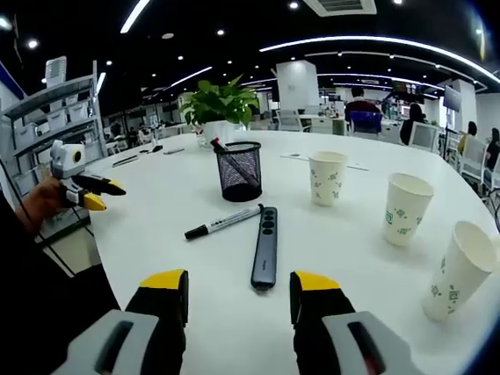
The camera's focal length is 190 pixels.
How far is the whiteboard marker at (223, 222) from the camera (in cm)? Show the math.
True size: about 12.9 cm
Edges: (184, 237), (262, 208)
Size in pixels = sqrt((262 - 184)^2 + (237 - 208)^2) = 83 px
Depth = focal length * true size / size in pixels = 190 * 12.9 / 83 = 29.5 cm
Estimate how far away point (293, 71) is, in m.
4.360
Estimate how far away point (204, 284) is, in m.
0.180
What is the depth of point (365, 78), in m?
4.304
